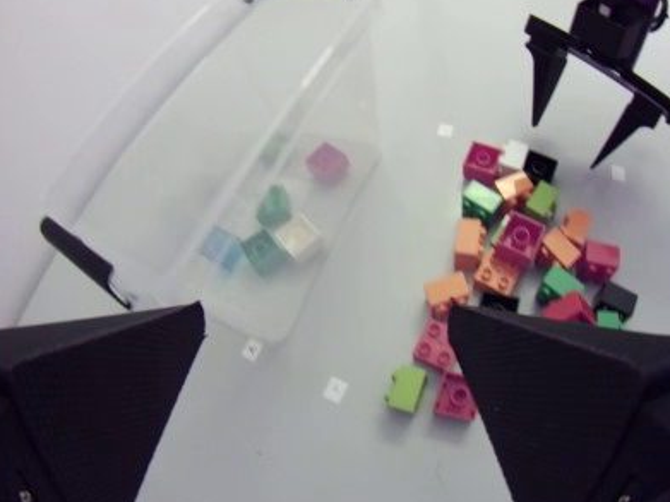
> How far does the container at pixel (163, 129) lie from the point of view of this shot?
0.319m
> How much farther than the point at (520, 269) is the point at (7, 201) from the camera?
0.111m
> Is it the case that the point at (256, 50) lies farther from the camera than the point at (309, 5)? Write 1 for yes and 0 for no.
1
